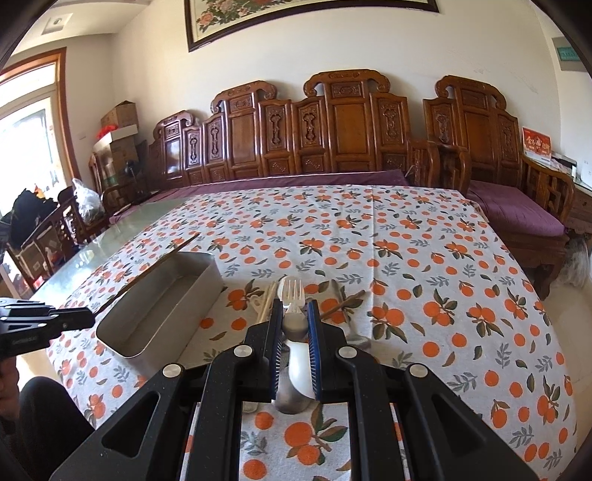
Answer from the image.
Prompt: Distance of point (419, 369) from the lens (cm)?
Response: 6.2 centimetres

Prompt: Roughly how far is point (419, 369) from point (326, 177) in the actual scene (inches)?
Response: 48.4 inches

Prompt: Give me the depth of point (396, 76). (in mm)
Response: 1024 millimetres

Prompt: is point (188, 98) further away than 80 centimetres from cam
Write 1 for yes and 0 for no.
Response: 1

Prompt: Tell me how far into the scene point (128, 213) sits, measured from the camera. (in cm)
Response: 132.4 centimetres

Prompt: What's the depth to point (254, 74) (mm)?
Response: 1261 millimetres

